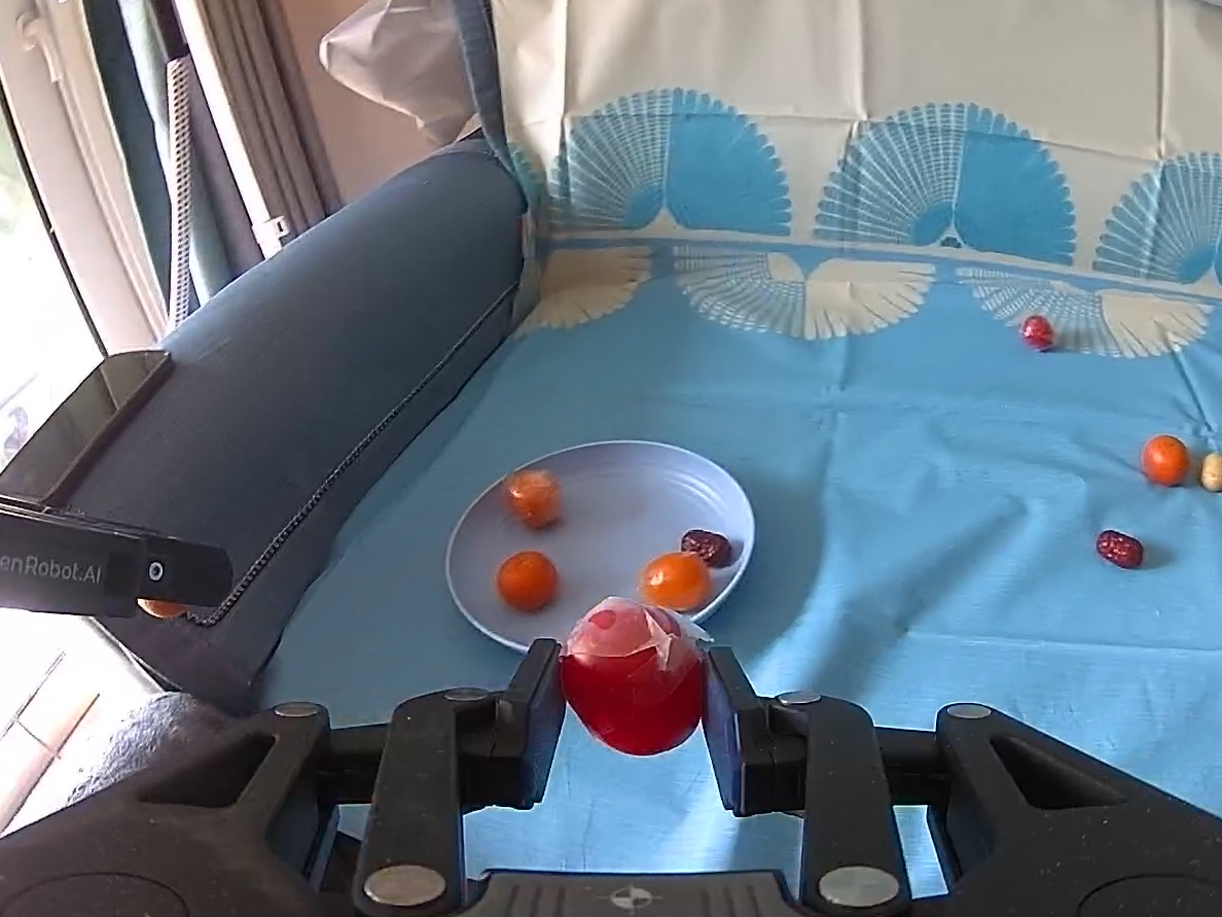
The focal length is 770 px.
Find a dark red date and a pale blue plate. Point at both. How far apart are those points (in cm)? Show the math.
Dark red date: pixel (707, 547), depth ≈ 47.5 cm
Pale blue plate: pixel (486, 616), depth ≈ 46.2 cm
Gap in the image plane ≈ 14.2 cm
Depth gap = 47.5 - 46.2 = 1.3 cm
Total distance = √(gap in the image plane² + depth gap²) = √(14.2² + 1.3²) = 14.3 cm
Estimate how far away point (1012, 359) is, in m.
0.604
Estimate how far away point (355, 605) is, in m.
0.484
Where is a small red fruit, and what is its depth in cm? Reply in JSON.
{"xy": [1038, 330], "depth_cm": 60.0}
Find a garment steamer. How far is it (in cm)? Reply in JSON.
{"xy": [177, 50], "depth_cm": 71.3}
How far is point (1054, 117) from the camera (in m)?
0.621
